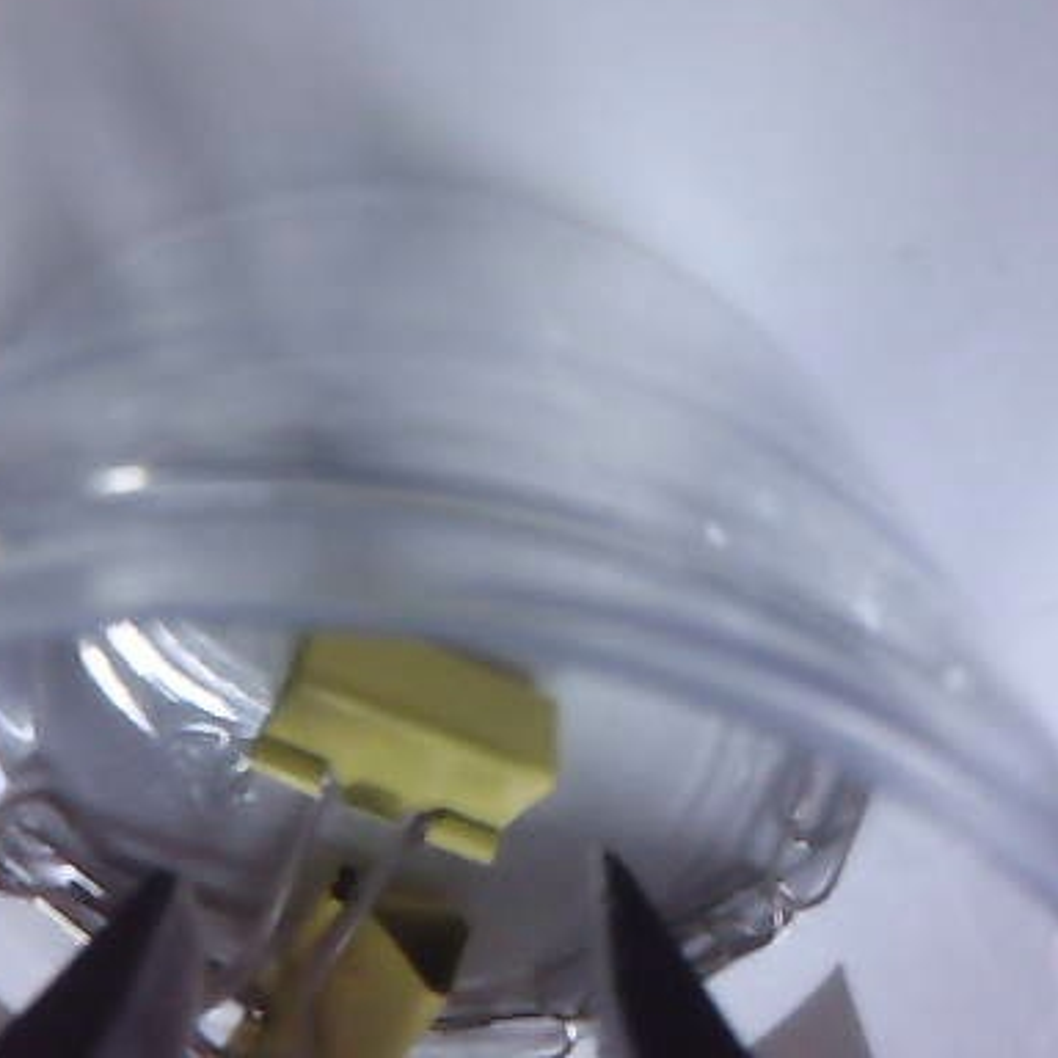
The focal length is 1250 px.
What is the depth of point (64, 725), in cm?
12.2
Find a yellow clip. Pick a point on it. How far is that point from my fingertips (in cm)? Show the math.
Where the fingertips would meet: at (391, 901), depth ≈ 9.5 cm
Yellow clip: at (414, 742), depth ≈ 11.2 cm
Ahead = object depth − fingertip depth = 11.2 − 9.5 = 1.7 cm
Right of the fingertips ≈ 0.0 cm
Down from the fingertips ≈ -0.7 cm
Total distance = √(ahead² + right² + down²) = √(1.7² + 0.0² + (-0.7)²) = 1.8 cm
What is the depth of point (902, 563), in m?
0.12
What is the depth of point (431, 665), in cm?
11.5
